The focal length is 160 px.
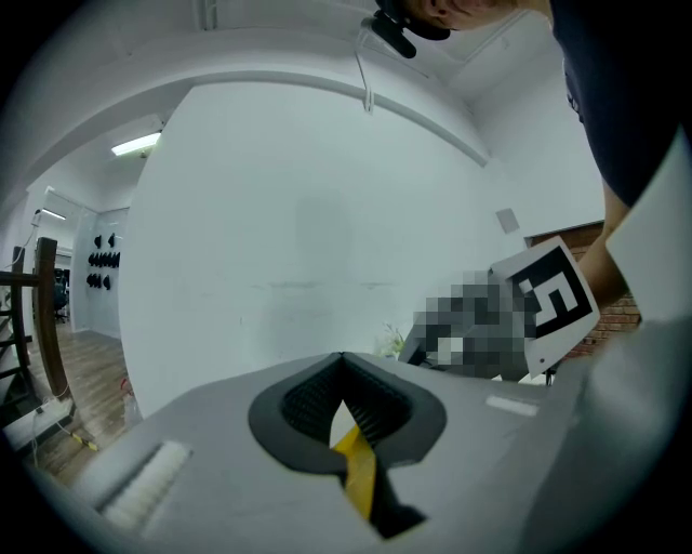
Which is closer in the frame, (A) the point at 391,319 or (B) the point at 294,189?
(B) the point at 294,189

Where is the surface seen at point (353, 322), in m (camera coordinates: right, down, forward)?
(0.032, 0.173, 0.571)

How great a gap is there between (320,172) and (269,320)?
56.9 cm

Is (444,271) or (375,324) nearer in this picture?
(375,324)

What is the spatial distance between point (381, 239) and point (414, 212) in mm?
249

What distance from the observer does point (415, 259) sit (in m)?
0.681

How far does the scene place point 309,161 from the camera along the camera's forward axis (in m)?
0.556

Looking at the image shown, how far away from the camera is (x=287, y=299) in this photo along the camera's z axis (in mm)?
506

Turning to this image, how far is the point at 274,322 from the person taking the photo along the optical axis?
0.488 m

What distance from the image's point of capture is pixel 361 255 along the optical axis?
1.963ft

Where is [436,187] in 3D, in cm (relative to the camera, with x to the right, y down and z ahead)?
(51.5, -48.9, 77.8)

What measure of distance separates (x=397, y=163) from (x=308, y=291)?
73.8 cm

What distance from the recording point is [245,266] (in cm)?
47.1

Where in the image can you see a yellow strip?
[357,469]

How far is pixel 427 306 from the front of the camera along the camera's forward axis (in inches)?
26.73

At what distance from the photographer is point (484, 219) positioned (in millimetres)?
945

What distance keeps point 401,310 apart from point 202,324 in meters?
0.723

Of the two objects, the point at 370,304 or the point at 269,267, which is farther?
the point at 370,304
